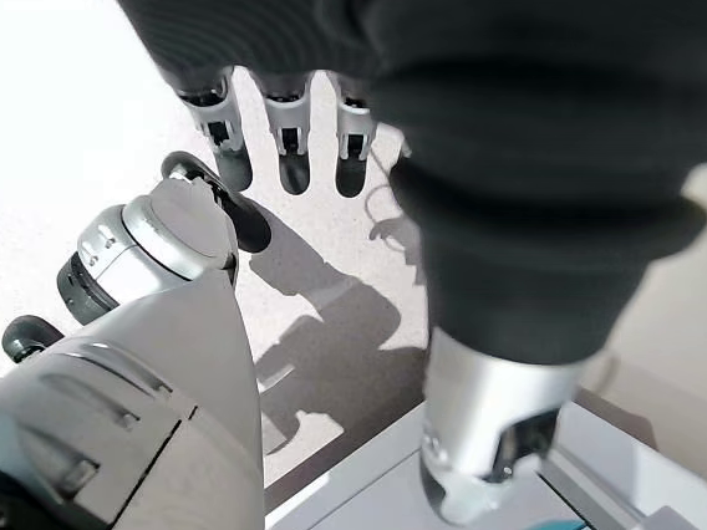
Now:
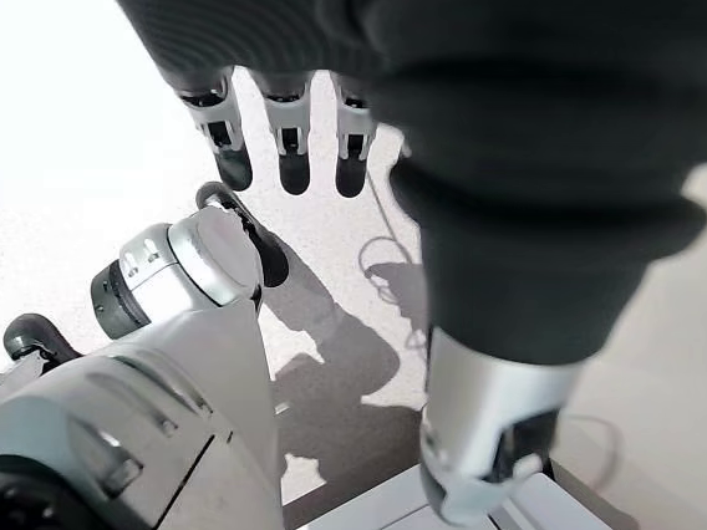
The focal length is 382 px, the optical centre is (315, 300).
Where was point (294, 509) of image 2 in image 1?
[317, 459]
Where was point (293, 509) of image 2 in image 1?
[316, 459]
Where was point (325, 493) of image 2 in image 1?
[346, 439]
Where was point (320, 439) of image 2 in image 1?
[331, 392]
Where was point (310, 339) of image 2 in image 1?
[308, 300]
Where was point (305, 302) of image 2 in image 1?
[295, 262]
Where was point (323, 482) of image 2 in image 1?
[342, 429]
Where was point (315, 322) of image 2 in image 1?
[308, 281]
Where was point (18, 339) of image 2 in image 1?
[16, 342]
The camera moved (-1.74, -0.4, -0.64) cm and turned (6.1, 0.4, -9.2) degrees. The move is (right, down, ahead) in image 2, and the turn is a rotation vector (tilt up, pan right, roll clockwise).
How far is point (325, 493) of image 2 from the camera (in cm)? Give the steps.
Match in image 1: (346, 439)
Lens distortion: small
With the camera's turn undone = (346, 439) rotated by (-6.1, -0.4, 9.2) degrees = (318, 490)
Shift in x = 318 - 325 = -7 px, too small to triangulate
Depth by eye ≈ 76.8 cm
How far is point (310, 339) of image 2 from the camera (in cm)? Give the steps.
Match in image 1: (308, 300)
Lens distortion: small
With the camera's turn undone = (308, 300) rotated by (-6.1, -0.4, 9.2) degrees = (302, 339)
Shift in x = 302 - 310 = -8 px, too small to triangulate
Depth by eye ≈ 71.9 cm
